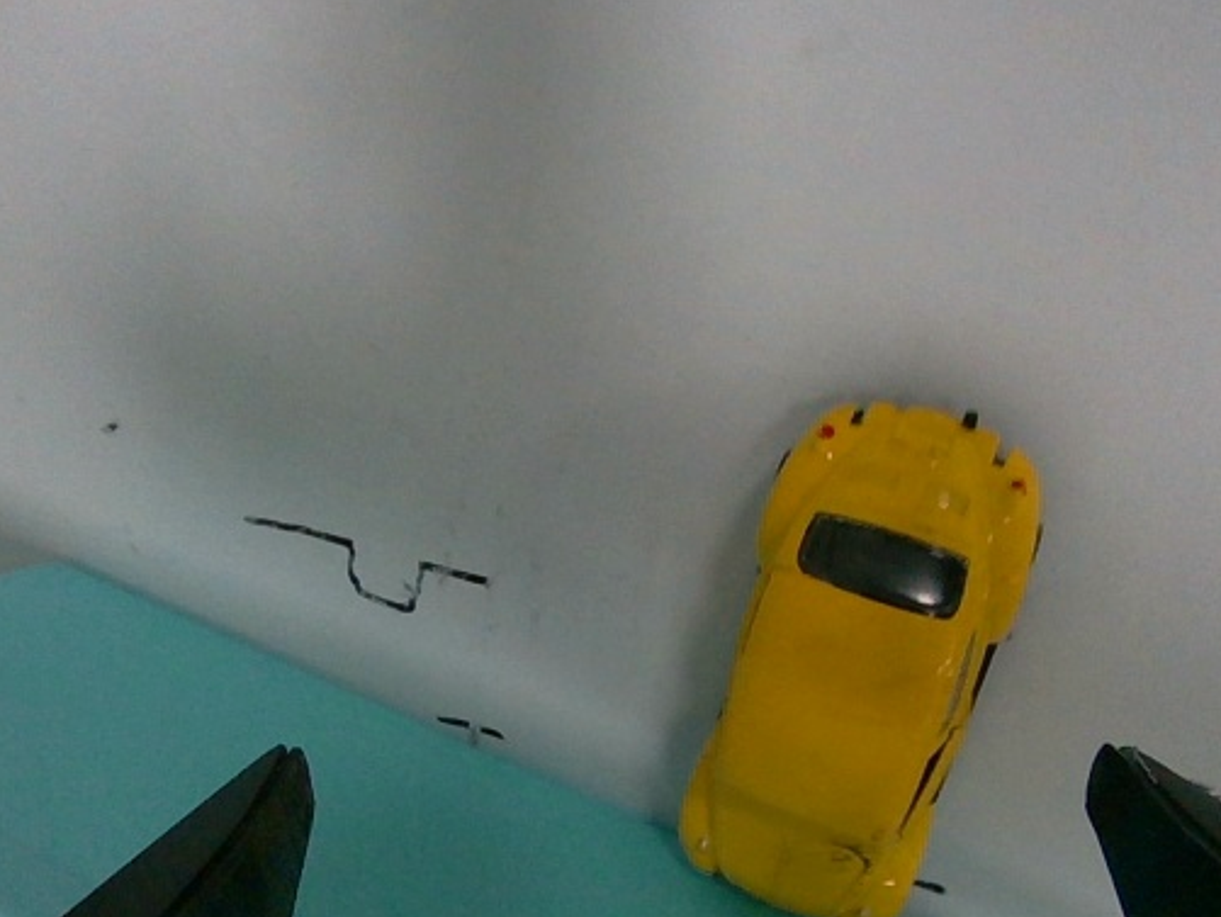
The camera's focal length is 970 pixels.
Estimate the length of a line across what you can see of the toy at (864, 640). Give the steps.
Physical size ≈ 9.8 cm
Opposite edges: (776, 905), (940, 414)
Size in the image = √((940 − 776)² + (905 − 414)²) = 518 px
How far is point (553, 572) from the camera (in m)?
0.22
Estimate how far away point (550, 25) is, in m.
0.18
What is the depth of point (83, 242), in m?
0.24
